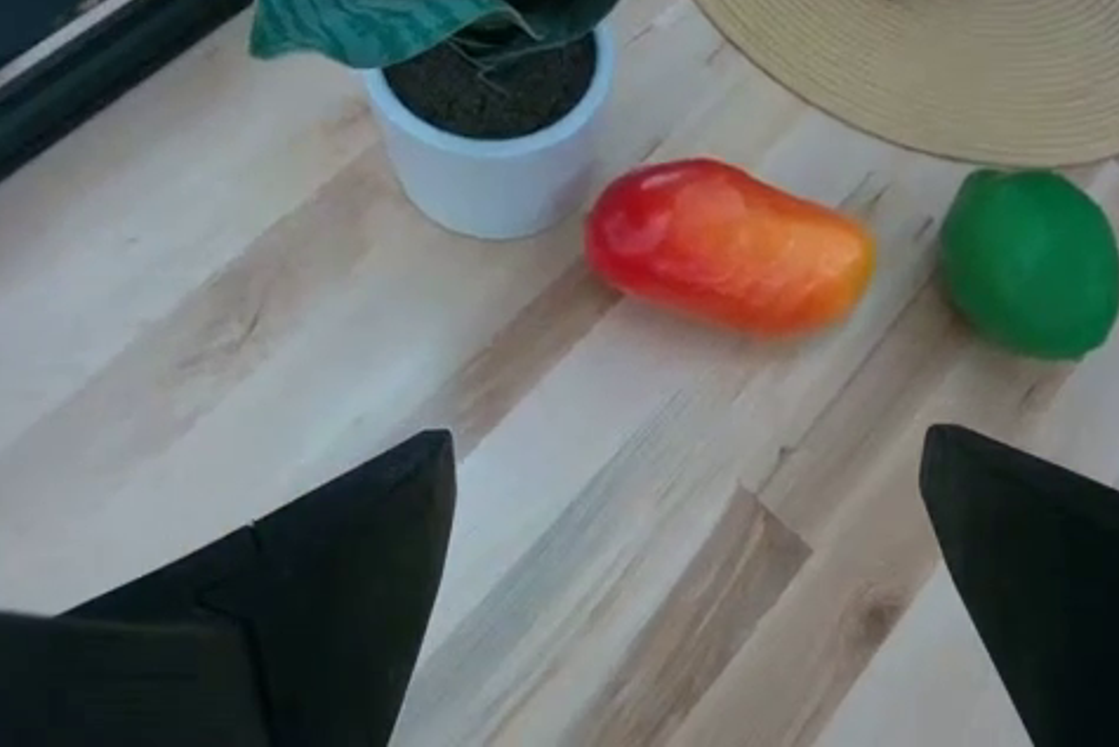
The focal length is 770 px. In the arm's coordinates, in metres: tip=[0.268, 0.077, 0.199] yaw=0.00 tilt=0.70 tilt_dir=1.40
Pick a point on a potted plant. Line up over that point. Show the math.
Potted plant: pixel (462, 1)
Going straight down, the gripper lands at: (573, 550)
Error right in the image ≈ -0.041 m
Error up in the image ≈ 0.106 m
Image right, in the arm's axes = (cos(yaw), sin(yaw)) = (cos(0.00), sin(0.00)) = (1.000, 0.000)
Image up, in the arm's axes = (-sin(yaw), cos(yaw)) = (0.000, 1.000)
Move = error right × image right + error up × image up = -0.041 × (1.000, 0.000) + 0.106 × (0.000, 1.000) = (-0.041, 0.106) m
New position = tip + move = (0.268, 0.077) + (-0.041, 0.106) = (0.227, 0.183) m
Distance to move = √((-0.041)² + 0.106²) = 0.114 m
Lined up already (within 0.02 m)? 0.114 ≥ 0.02, so no
